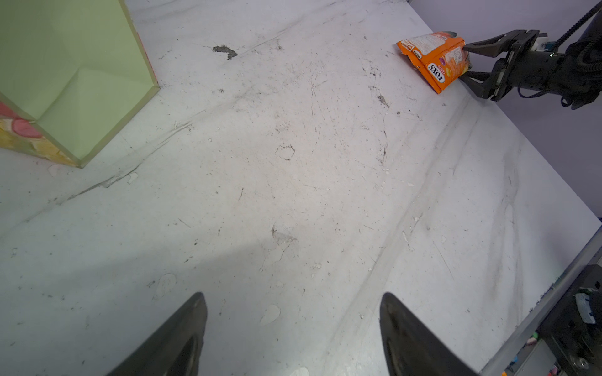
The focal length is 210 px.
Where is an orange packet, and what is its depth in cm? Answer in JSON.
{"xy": [437, 56], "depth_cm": 43.0}
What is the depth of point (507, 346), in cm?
22.4
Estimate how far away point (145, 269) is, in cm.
16.2
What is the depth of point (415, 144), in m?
0.331
